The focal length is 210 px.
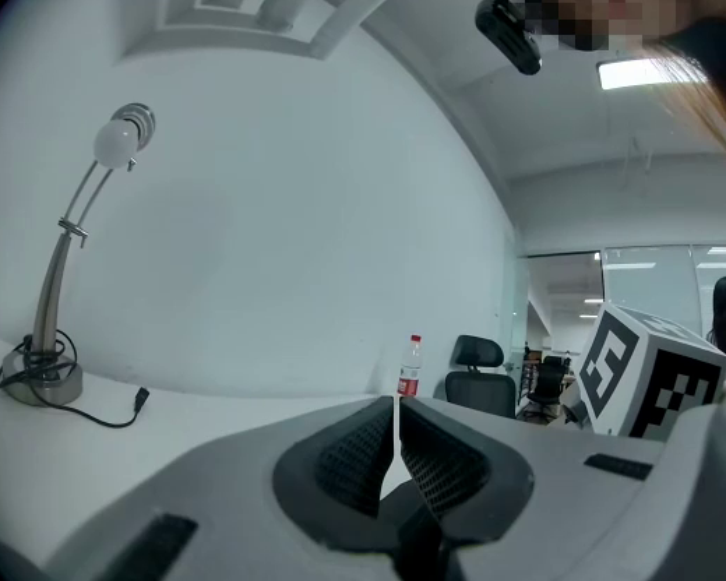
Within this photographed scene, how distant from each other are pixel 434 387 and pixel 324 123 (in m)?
1.188

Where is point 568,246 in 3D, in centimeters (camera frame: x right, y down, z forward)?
(235.7, -53.9, 173.7)

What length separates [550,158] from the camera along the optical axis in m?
1.751

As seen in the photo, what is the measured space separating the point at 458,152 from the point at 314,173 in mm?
1152

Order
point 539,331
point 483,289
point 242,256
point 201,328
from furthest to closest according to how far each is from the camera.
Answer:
point 539,331 > point 483,289 > point 242,256 > point 201,328

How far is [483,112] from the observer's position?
1.641 meters

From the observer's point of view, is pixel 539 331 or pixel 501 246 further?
pixel 539 331

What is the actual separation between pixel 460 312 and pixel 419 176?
75.2 cm

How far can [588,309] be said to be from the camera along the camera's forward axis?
12.863 ft

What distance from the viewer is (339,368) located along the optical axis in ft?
2.048

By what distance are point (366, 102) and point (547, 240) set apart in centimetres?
253.8

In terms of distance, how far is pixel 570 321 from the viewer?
4290 mm

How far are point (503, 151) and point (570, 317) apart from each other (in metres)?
5.441

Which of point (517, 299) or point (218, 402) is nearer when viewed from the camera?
point (218, 402)

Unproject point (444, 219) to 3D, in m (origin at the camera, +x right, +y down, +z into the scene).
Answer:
(0.420, -0.375, 1.019)

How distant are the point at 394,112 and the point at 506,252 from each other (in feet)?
5.346

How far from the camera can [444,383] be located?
0.936 m

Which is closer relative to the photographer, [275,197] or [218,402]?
[218,402]

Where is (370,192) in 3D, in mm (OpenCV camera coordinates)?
(21, -351, 714)

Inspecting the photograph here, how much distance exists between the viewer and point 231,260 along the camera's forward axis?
0.457m

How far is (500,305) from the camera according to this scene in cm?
161.1

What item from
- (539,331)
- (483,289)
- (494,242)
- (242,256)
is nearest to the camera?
(242,256)

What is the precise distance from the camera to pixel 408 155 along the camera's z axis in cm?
85.3
